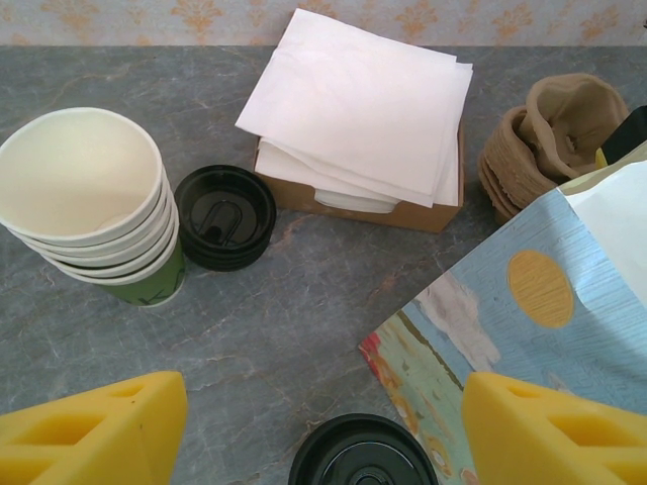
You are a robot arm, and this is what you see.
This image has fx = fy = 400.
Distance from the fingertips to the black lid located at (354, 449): 15 centimeters.
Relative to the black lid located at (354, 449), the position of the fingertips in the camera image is higher.
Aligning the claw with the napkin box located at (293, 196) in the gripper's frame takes 3 centimeters left and 6 centimeters down.
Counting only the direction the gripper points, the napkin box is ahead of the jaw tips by 31 centimeters.
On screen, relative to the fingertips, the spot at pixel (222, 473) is lower.
